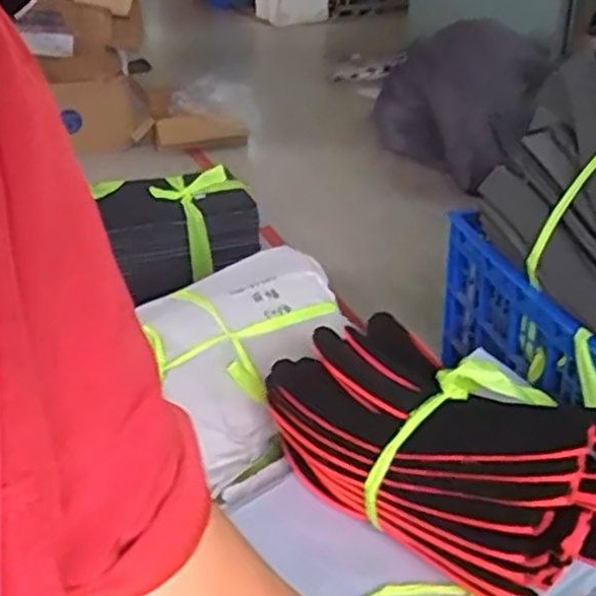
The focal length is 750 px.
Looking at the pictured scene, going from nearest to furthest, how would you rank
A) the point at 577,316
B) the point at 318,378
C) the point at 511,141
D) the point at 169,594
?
the point at 169,594
the point at 318,378
the point at 577,316
the point at 511,141

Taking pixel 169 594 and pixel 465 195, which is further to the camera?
pixel 465 195

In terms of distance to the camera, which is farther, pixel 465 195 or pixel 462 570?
pixel 465 195

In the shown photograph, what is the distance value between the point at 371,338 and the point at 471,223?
41.7 cm

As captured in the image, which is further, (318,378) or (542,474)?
(318,378)

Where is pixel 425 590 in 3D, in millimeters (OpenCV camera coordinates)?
(158, 362, 969)

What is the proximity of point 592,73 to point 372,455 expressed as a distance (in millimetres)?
747

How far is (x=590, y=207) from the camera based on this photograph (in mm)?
1160

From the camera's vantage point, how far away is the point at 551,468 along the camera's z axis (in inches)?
34.66

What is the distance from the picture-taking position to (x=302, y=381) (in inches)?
41.76

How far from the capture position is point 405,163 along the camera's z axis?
2.74 m

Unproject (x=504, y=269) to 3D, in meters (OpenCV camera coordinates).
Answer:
(0.364, -0.052, 1.350)

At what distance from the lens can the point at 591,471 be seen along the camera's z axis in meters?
0.88

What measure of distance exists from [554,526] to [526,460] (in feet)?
0.25

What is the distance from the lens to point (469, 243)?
1464 millimetres

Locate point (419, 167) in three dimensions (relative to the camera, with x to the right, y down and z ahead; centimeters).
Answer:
(42.9, -46.4, 264.8)

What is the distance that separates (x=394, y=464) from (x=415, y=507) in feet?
0.20

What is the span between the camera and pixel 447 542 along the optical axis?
2.982ft

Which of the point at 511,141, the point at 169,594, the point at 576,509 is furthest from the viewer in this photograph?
the point at 511,141

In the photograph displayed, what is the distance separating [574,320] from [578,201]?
0.602 feet

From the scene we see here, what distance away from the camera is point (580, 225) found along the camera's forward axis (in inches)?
46.21

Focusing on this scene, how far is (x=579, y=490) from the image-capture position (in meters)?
0.90

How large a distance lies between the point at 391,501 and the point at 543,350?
0.47 metres
